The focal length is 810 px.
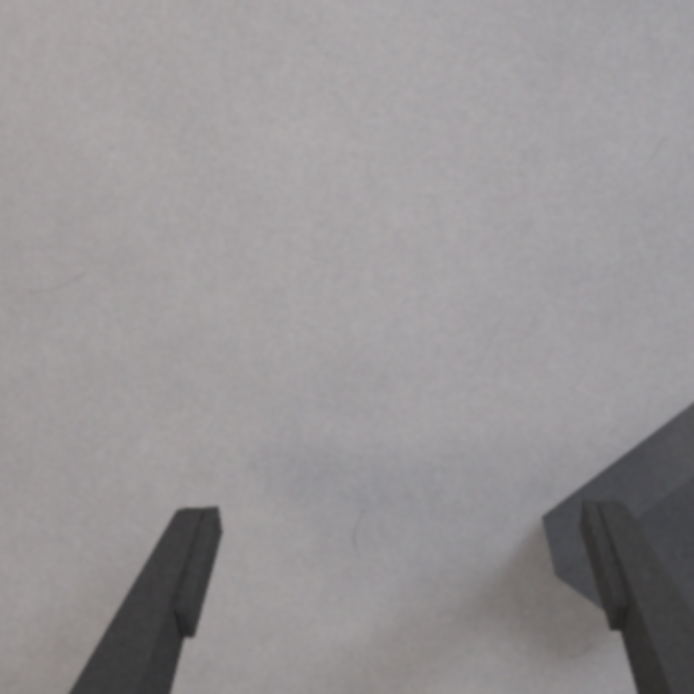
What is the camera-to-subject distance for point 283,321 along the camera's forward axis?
14.3 centimetres

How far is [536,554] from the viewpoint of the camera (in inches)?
6.59

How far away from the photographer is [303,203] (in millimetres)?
132

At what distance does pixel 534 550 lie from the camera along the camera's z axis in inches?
6.57

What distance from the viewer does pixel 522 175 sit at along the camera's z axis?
12.7 centimetres

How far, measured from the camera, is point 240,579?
174 millimetres

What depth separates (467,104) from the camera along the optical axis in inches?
4.82

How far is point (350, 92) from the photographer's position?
123 millimetres

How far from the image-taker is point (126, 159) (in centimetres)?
13.0
